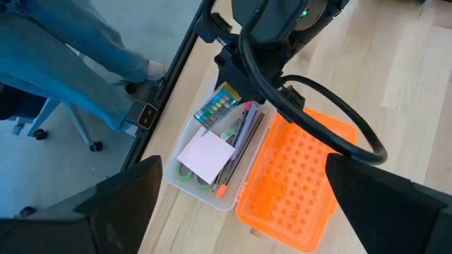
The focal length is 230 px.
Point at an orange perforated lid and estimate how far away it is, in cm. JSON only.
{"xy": [287, 203], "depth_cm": 38.8}
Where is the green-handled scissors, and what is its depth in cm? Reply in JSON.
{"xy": [186, 173], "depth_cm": 41.2}
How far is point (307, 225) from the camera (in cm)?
37.6
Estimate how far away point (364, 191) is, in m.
0.083
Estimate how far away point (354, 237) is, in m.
0.369
